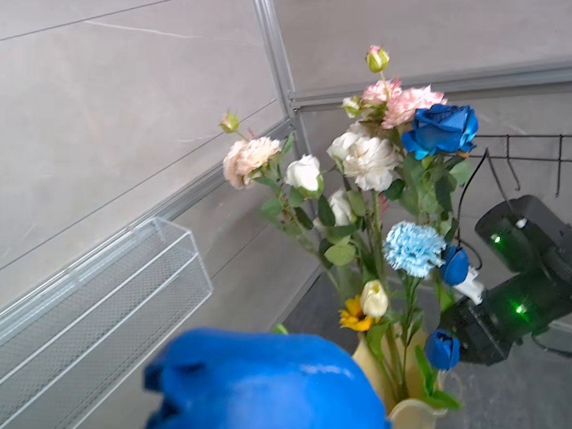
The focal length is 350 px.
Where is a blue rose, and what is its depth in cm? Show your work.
Position in the image: (441, 129)
Opposite edges: (436, 104), (443, 150)
Span in pixels = √((443 − 436)² + (150 − 104)²) = 47 px
Real span ≈ 5.2 cm
Distance from the camera = focal length × real span ÷ span in pixels = 350 × 5.2 ÷ 47 = 38.7 cm
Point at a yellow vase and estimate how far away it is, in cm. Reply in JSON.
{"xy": [411, 426], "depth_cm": 45.0}
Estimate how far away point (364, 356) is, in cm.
51.5
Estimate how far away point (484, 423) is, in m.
0.583
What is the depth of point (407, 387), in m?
0.511
